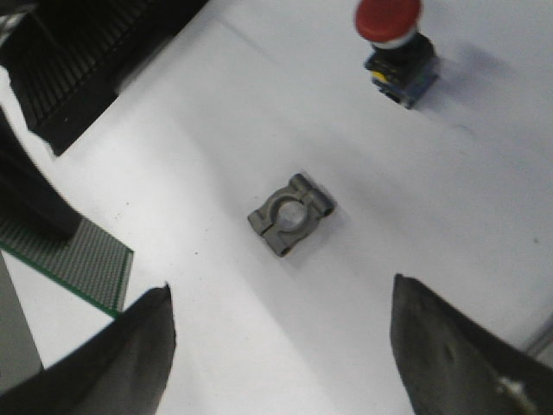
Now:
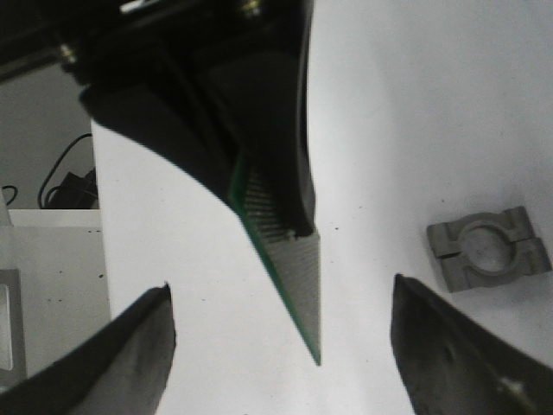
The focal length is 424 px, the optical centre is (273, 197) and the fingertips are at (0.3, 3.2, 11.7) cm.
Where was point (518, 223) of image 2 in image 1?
[299, 185]
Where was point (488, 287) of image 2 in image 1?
[304, 239]
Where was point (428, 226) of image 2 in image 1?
[247, 217]
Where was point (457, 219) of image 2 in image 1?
[264, 203]
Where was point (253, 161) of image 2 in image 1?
out of view
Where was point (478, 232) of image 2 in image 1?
[285, 206]
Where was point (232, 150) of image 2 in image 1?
out of view
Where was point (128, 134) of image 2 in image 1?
out of view
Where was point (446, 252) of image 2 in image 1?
[263, 229]
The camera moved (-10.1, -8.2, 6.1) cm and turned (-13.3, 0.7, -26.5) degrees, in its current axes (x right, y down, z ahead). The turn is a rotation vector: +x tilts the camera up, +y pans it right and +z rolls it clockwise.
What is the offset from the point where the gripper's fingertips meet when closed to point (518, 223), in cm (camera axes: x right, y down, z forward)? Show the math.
Same point in image 1: (299, 185)
Lens distortion: small
Corrected for the turn = (299, 185) rotated by (13.3, -0.7, 26.5) degrees = (320, 100)
Disparity in x = 320 - 518 = -198 px
Pixels from centre = 320 - 273 = 47 px
Depth = (focal length * move right - pixels from centre * move ahead) / disparity = (424 * (-10.1) - 47 * 6.1) / (-198) = (-4282.4 - 286.7) / (-198) = -4569.1 / (-198) = 23.1 cm
Right of the camera = (x - centre x) * depth / focal length = (518 - 273) * 23.1 / 424 = 13.3 cm
Down from the camera = (y - centre y) * depth / focal length = (223 - 197) * 23.1 / 424 = 1.4 cm
Offset = (right, down, depth) - fingertips = (13.3, 1.4, 23.1) - (0.3, 3.2, 11.7) = (13.0, -1.8, 11.4) cm
Between the fingers? no
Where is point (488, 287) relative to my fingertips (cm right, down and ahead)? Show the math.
Same point in image 1: (304, 239)
Lens distortion: small
Corrected for the turn = (304, 239) rotated by (13.3, -0.7, 26.5) degrees = (299, 152)
Disparity in x = 299 - 488 = -189 px
Pixels from centre = 299 - 273 = 26 px
Depth = (focal length * move right - pixels from centre * move ahead) / disparity = (424 * (-10.1) - 26 * 6.1) / (-189) = (-4282.4 - 158.6) / (-189) = -4441 / (-189) = 23.5 cm
Right of the camera = (x - centre x) * depth / focal length = (488 - 273) * 23.5 / 424 = 11.9 cm
Down from the camera = (y - centre y) * depth / focal length = (287 - 197) * 23.5 / 424 = 5.0 cm
Offset = (right, down, depth) - fingertips = (11.9, 5.0, 23.5) - (0.3, 3.2, 11.7) = (11.6, 1.8, 11.8) cm
Between the fingers? no
